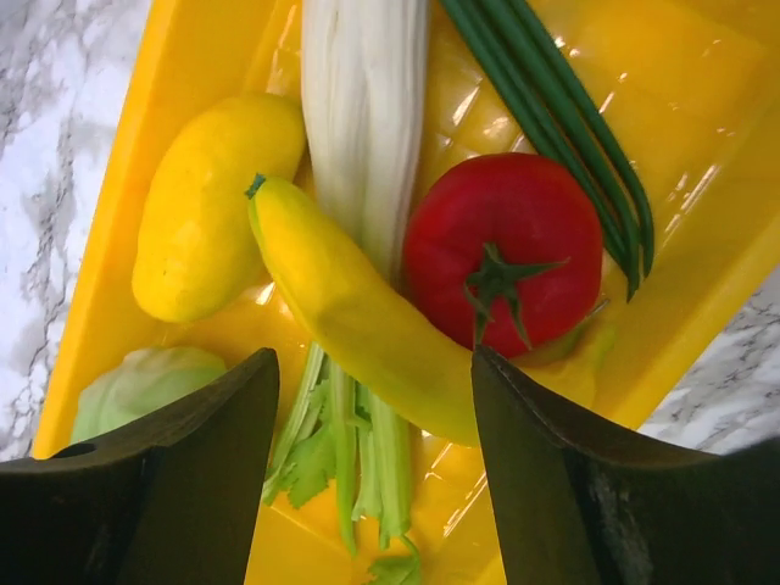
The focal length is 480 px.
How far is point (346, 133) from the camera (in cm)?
19.6
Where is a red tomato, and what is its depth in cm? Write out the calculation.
Location: (513, 201)
Edge pixels: (411, 294), (594, 211)
Apparent size = sqrt((594 - 411)^2 + (294 - 211)^2) = 201 px
True size ≈ 7.6 cm
Distance = focal length * true size / apparent size = 480 * 7.6 / 201 = 18.1 cm
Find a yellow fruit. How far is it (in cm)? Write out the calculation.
Location: (196, 261)
Edge pixels: (172, 322), (252, 95)
Apparent size = sqrt((252 - 172)^2 + (322 - 95)^2) = 241 px
True size ≈ 11.2 cm
Distance = focal length * true size / apparent size = 480 * 11.2 / 241 = 22.3 cm
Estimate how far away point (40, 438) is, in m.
0.262
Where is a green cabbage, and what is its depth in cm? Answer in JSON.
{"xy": [152, 377], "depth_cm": 23.0}
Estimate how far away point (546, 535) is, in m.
0.078
